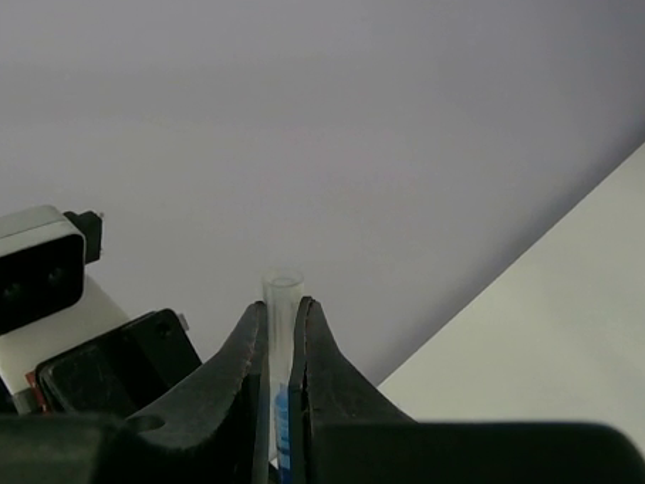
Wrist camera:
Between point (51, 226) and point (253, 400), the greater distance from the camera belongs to point (51, 226).
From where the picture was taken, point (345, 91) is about 596 mm away.
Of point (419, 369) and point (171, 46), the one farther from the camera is point (419, 369).
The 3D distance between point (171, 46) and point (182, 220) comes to 183 mm.
